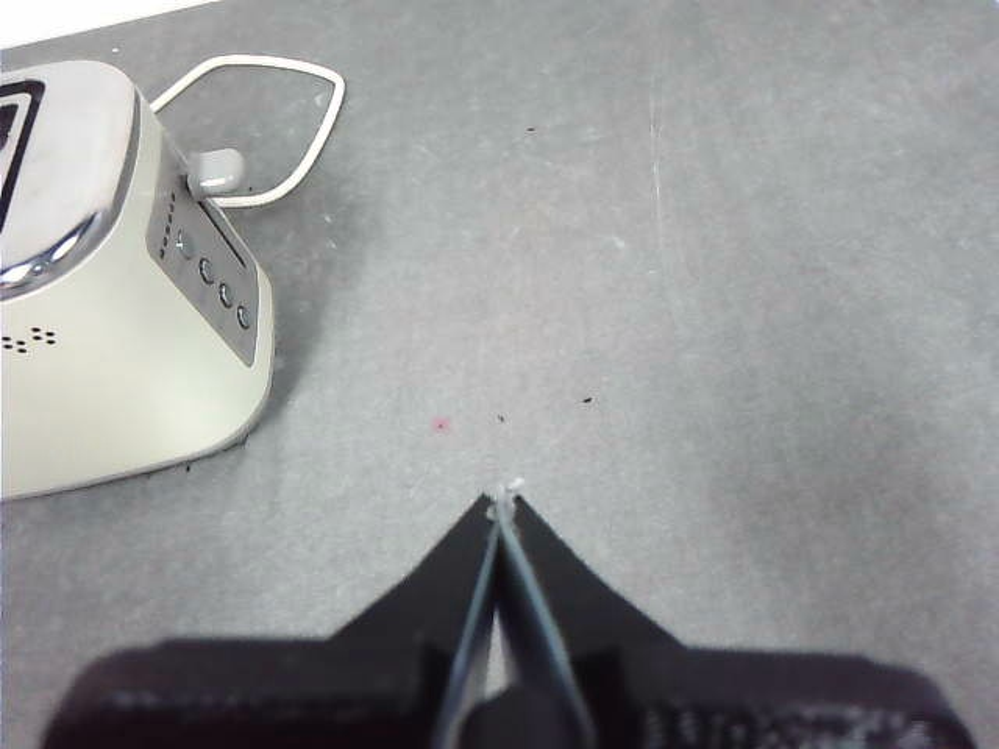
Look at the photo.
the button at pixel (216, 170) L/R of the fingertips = Left.
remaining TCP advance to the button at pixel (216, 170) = 258 millimetres.
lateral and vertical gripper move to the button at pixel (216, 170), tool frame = Left: 150 millimetres, then up: 38 millimetres.
